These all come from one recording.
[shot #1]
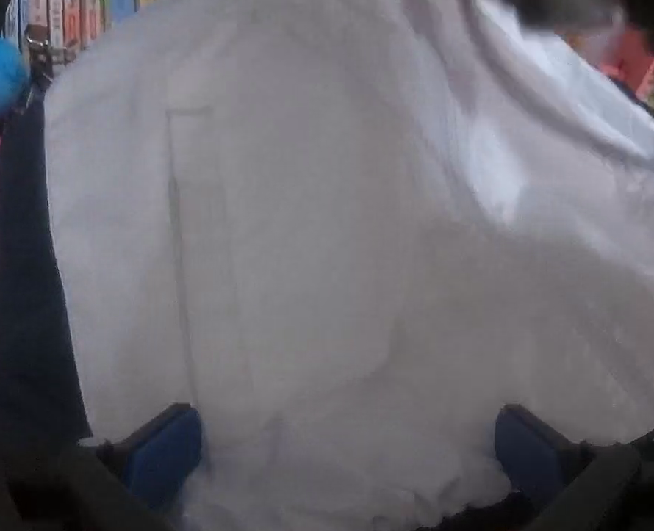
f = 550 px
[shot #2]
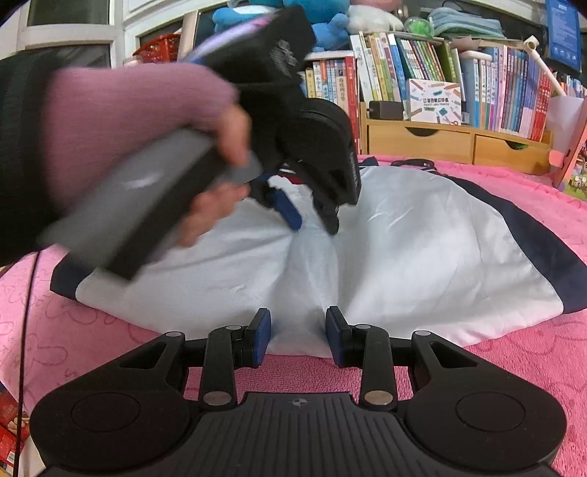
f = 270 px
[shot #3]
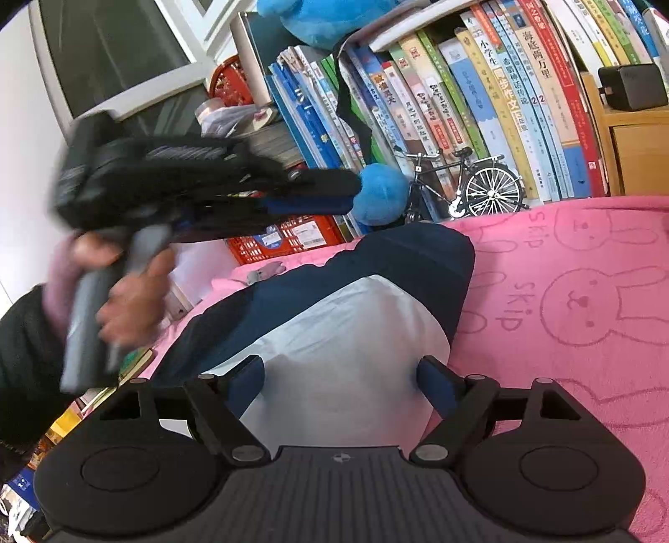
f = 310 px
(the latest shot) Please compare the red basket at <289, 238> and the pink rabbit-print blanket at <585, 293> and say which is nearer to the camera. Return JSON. {"estimate": "pink rabbit-print blanket"}
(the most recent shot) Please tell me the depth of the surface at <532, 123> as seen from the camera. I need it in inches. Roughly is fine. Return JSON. {"estimate_in": 10}
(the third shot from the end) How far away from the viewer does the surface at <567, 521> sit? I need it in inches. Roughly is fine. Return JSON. {"estimate_in": 3}
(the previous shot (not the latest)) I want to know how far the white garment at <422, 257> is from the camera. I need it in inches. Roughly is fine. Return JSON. {"estimate_in": 7}
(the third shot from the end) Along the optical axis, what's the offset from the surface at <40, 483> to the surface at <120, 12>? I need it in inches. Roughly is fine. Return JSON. {"estimate_in": 16}
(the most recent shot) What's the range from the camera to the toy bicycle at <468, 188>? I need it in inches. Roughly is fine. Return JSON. {"estimate_in": 12}
